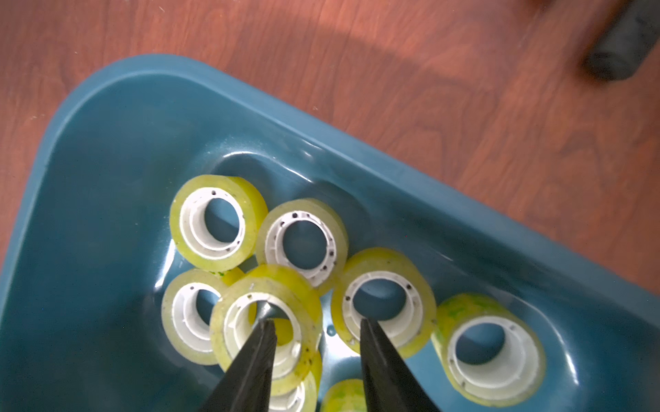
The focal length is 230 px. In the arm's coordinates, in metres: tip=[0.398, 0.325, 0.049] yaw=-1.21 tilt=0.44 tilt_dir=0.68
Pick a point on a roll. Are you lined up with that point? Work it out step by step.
Roll: at (282, 276)
Going straight down, the gripper lands at: (327, 323)
Offset right in the picture ~ -0.019 m
Offset up in the picture ~ 0.020 m
Picture right, in the arm's axes = (cos(yaw), sin(yaw)) = (cos(-1.21), sin(-1.21)) = (0.353, -0.936)
Picture up, in the arm's axes = (-sin(yaw), cos(yaw)) = (0.936, 0.353)
Move = offset right * picture right + offset up * picture up = -0.019 * (0.353, -0.936) + 0.020 * (0.936, 0.353) = (0.012, 0.025) m
Goal = tip + move = (0.398, 0.325) + (0.012, 0.025) = (0.410, 0.350) m
Length of the move = sqrt(0.012**2 + 0.025**2) = 0.028 m
Lined up (within 0.02 m)? 0.028 >= 0.02, so no
